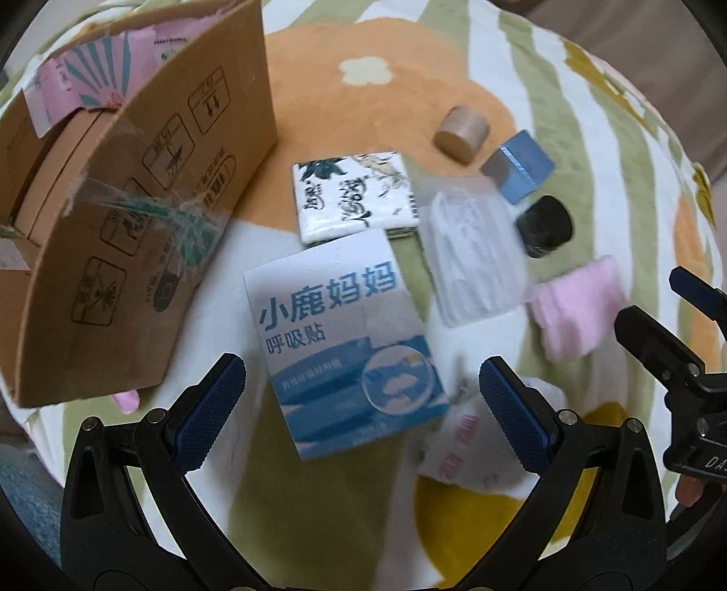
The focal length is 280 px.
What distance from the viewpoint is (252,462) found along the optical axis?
10.5 cm

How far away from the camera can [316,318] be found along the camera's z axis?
109mm

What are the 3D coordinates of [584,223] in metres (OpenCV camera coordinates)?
(0.184, -0.045, 0.177)

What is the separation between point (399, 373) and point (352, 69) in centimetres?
22.5

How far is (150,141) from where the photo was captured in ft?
0.197

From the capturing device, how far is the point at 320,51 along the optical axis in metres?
0.192

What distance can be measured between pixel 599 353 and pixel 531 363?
0.247 feet

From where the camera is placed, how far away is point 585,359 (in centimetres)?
14.8

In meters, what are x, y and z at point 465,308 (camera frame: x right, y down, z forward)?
(0.055, 0.017, 0.145)

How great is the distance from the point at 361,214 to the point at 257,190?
0.227 feet

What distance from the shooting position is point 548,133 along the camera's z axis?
0.192 meters

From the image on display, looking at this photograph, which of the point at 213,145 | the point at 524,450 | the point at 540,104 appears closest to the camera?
the point at 524,450

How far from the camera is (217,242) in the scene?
0.138 metres

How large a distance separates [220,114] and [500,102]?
0.757 ft

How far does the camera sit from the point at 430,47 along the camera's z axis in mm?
214

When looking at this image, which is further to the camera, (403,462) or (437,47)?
(437,47)

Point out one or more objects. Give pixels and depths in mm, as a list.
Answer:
- small white patterned pouch (473, 446): 95 mm
- tan cylinder (461, 132): 158 mm
- white-and-blue carton (346, 350): 106 mm
- open cardboard box (136, 218): 68 mm
- blue cube box (518, 166): 154 mm
- black round jar (545, 225): 147 mm

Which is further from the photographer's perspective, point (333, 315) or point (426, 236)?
point (426, 236)
